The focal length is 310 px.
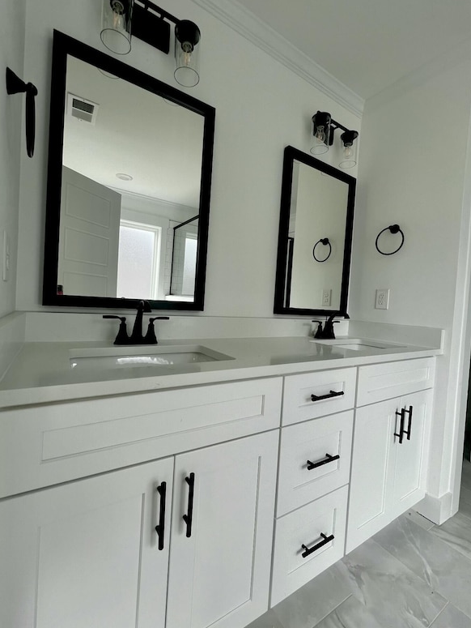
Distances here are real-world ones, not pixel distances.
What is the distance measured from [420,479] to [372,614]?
0.73m

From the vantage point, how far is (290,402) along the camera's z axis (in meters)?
1.01

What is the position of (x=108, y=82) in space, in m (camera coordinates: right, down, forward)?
(-0.47, -0.85, 1.12)

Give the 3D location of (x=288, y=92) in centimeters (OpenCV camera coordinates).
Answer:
(28, -119, 165)

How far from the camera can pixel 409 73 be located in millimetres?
1757

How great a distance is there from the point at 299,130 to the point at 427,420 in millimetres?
1714

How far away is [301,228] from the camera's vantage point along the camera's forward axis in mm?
1763

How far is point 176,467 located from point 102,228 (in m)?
0.89

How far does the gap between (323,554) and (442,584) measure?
1.86 feet

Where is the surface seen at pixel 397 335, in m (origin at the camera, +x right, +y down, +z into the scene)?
(0.93, 0.13, 1.79)

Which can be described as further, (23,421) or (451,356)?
(451,356)

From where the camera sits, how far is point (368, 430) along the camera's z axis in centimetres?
130

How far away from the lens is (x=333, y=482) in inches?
46.2

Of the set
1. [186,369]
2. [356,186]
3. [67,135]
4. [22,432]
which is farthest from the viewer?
[356,186]

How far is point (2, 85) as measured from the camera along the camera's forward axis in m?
0.71

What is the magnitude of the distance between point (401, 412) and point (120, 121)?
171 centimetres

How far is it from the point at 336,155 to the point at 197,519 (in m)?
2.02

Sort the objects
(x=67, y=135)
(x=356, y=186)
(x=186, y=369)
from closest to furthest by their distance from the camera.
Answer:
(x=186, y=369) < (x=67, y=135) < (x=356, y=186)

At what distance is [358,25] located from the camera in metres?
1.47

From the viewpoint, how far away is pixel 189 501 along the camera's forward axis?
796mm

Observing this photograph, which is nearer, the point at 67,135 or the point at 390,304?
the point at 67,135

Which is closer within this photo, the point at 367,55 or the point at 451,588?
the point at 451,588

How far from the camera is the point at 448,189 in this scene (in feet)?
5.31
